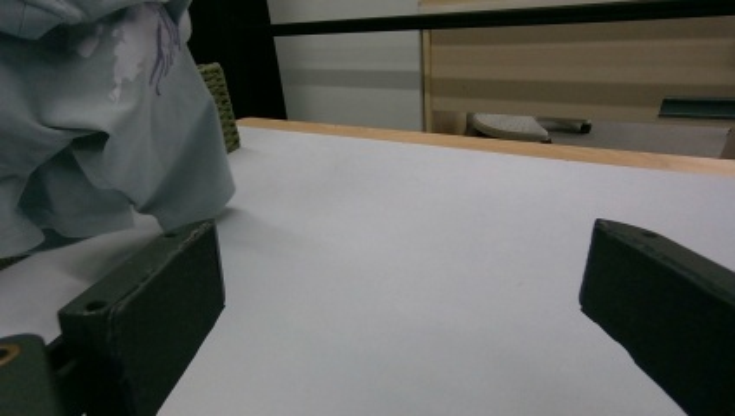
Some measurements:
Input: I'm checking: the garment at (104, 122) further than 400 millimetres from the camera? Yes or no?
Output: No
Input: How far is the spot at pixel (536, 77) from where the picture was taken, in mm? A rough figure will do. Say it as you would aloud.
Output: One thousand three hundred sixty-eight millimetres
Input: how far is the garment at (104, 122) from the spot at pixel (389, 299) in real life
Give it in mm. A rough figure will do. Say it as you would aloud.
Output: Two hundred seven millimetres
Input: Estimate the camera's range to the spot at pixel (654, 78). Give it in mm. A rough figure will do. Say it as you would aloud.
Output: One thousand one hundred ninety-one millimetres
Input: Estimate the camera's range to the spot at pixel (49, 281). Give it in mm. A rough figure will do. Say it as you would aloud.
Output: Three hundred fourteen millimetres
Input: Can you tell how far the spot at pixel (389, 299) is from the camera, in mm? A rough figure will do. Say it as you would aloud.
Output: Two hundred fifty-nine millimetres
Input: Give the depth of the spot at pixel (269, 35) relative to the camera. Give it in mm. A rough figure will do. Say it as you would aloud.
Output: One thousand four hundred forty-five millimetres
